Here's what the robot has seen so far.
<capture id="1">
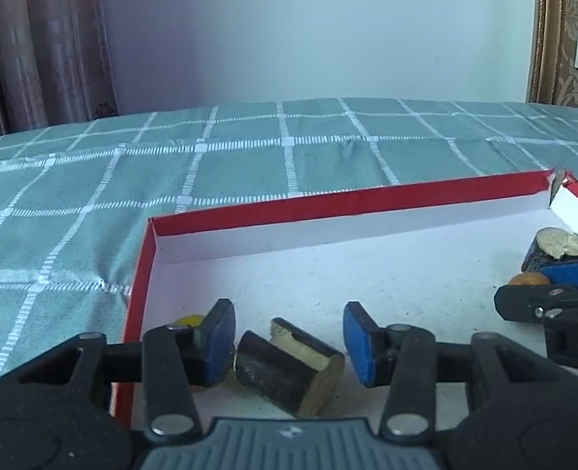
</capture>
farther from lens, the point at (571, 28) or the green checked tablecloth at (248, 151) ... The point at (571, 28)
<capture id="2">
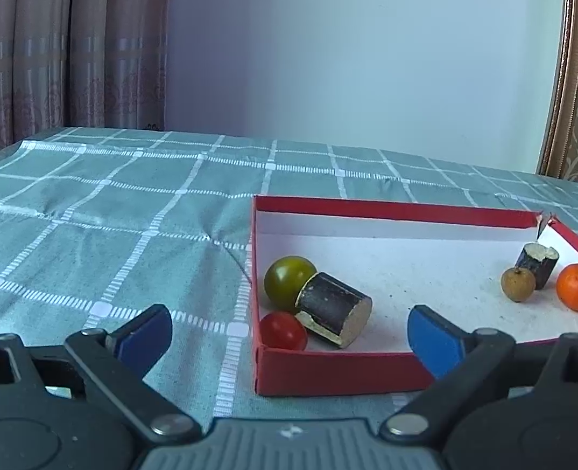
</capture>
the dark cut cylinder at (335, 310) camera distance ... 21 cm
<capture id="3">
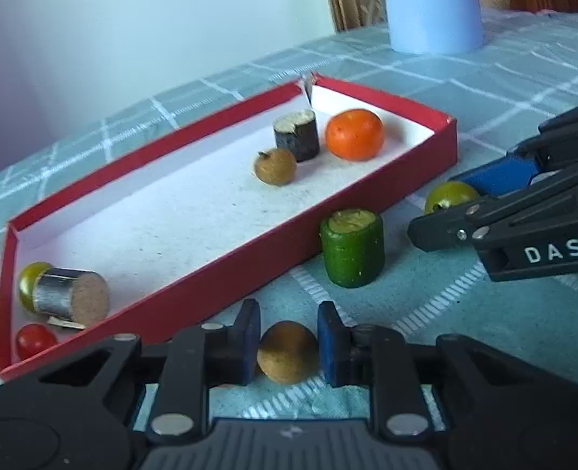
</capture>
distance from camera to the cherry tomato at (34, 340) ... 18 cm
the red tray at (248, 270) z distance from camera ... 20 cm
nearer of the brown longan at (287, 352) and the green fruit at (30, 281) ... The brown longan
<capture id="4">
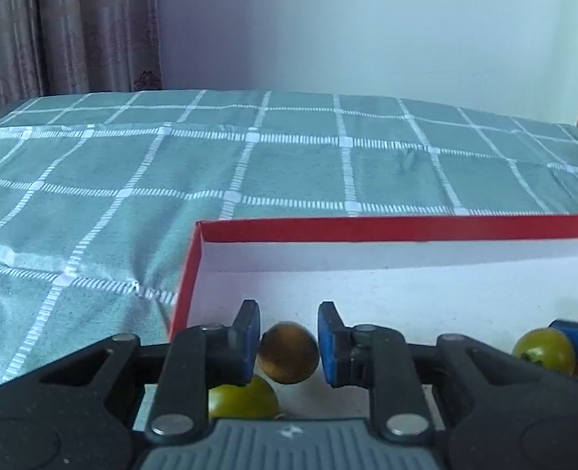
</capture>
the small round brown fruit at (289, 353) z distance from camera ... 14 cm
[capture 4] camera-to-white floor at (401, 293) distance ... 22 cm
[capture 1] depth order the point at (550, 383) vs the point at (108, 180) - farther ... The point at (108, 180)
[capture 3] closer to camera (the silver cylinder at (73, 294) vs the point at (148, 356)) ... The point at (148, 356)
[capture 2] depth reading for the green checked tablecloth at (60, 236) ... 30 cm
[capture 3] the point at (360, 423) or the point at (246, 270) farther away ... The point at (246, 270)
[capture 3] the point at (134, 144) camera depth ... 44 cm
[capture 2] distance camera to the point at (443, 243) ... 36 cm
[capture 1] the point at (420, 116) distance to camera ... 49 cm
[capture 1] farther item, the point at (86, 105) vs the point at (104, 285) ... The point at (86, 105)
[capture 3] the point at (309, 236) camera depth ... 21 cm
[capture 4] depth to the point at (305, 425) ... 6 cm
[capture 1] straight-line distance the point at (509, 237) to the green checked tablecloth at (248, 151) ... 26 cm
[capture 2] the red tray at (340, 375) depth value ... 18 cm
